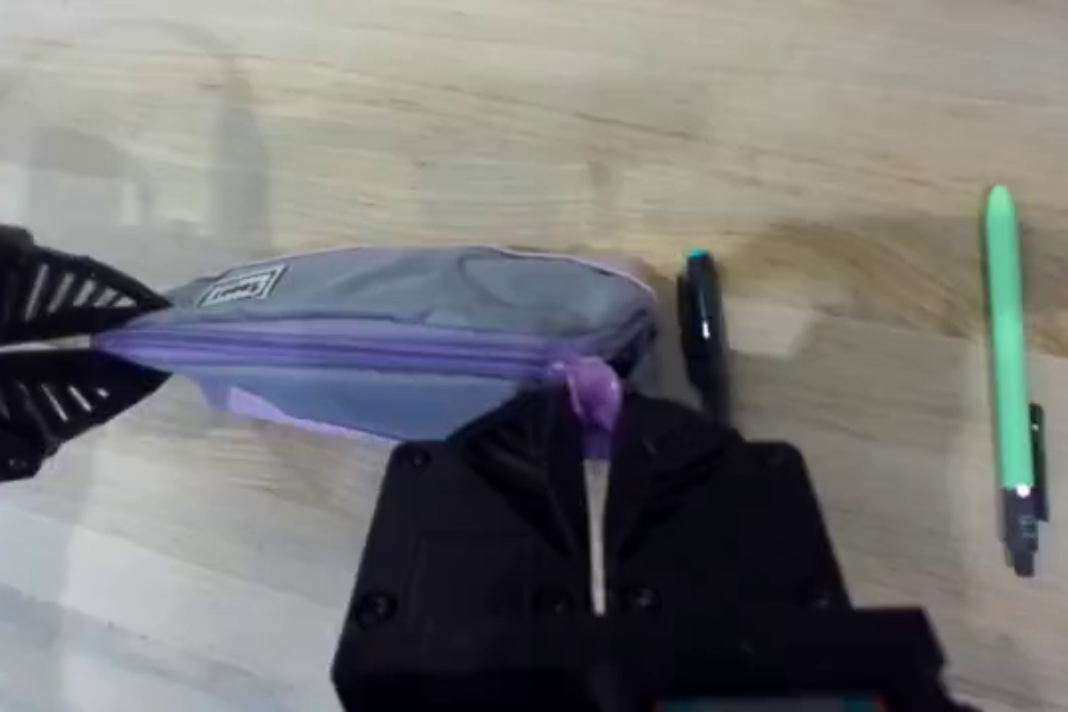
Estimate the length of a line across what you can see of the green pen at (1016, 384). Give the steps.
True size ≈ 14.5 cm
Edge pixels: (1005, 188), (1028, 575)
Apparent size = √((1028 − 1005)² + (575 − 188)²) = 388 px
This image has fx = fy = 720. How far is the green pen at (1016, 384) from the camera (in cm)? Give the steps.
Depth = focal length × true size ÷ apparent size = 720 × 14.5 ÷ 388 = 26.9 cm
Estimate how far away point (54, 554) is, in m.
0.391
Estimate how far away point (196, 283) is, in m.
0.300
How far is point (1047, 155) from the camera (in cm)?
27.2
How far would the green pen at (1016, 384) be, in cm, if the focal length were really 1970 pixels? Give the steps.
Depth = focal length × true size ÷ apparent size = 1970 × 14.5 ÷ 388 = 73.6 cm
